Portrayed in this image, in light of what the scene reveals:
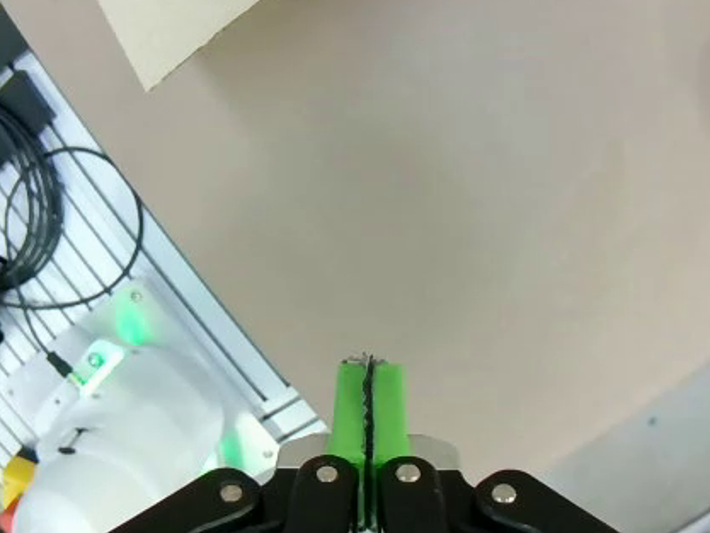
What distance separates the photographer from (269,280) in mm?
417

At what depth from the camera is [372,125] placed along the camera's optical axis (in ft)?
1.257

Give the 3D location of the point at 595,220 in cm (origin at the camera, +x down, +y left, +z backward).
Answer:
(-3.0, -16.3, -39.7)

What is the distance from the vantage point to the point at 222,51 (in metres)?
0.371

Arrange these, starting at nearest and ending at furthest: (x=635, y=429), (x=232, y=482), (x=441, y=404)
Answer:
(x=232, y=482) < (x=441, y=404) < (x=635, y=429)

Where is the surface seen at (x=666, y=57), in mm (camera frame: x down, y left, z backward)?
(-138, -210, -362)

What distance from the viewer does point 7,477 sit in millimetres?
602

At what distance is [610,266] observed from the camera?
0.407 metres

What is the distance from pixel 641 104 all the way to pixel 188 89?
0.299 m

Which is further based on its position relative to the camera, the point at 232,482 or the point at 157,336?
the point at 157,336

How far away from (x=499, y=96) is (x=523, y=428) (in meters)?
0.244

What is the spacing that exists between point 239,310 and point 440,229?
5.85 inches

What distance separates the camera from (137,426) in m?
0.481

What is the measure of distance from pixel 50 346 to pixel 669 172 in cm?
59.6

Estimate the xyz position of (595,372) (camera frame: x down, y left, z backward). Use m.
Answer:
(0.079, -0.178, -0.432)

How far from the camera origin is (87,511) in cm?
38.5

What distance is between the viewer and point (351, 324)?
42.4cm

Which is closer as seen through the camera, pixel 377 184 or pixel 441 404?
pixel 377 184

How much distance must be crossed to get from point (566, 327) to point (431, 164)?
15.2cm

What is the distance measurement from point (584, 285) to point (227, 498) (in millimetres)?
363

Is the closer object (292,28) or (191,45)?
(191,45)

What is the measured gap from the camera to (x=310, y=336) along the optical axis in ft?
1.405

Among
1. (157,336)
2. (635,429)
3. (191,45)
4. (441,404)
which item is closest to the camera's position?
(191,45)
